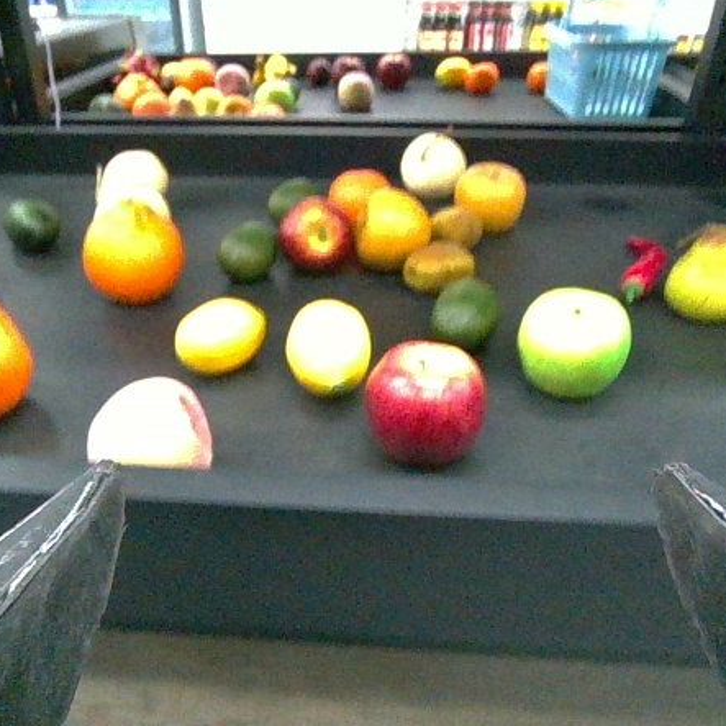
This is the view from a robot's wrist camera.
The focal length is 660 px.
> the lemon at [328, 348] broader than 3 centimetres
yes
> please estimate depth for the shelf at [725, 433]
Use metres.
I'd say 0.487 metres.
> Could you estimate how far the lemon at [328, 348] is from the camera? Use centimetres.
I'd estimate 50.4 centimetres.
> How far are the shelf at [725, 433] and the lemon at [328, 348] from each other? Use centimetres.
It comes to 30.5 centimetres.
